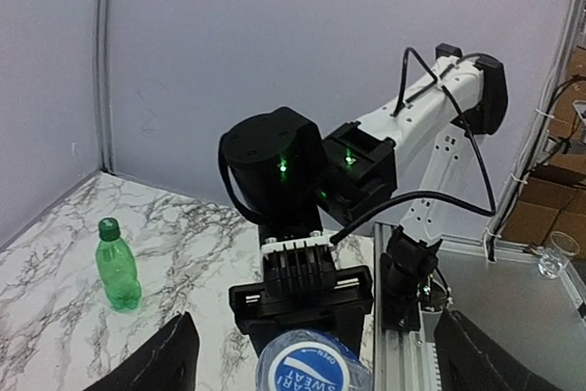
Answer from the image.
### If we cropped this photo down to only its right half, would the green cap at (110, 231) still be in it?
no

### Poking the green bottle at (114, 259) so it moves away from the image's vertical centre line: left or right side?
right

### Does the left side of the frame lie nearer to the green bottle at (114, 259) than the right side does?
yes

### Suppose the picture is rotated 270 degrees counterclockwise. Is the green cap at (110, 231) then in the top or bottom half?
top

